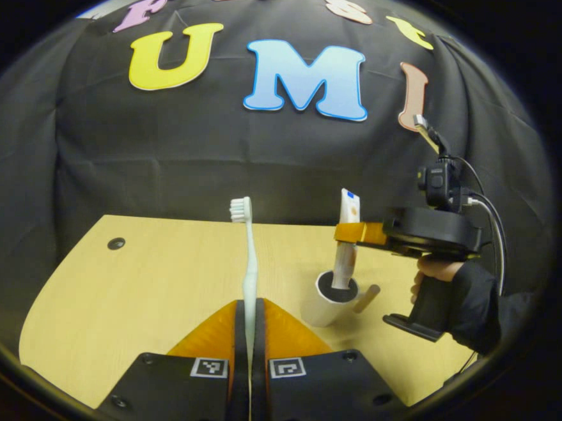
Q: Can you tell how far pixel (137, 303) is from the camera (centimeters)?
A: 30.6
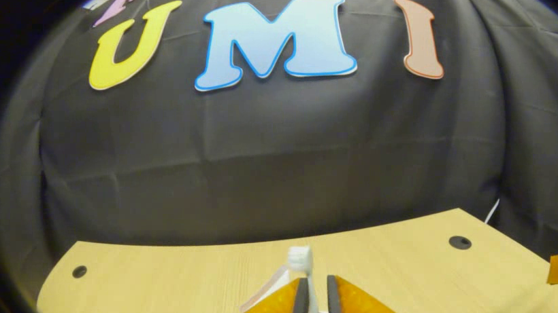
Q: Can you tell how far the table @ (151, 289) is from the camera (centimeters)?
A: 30.6
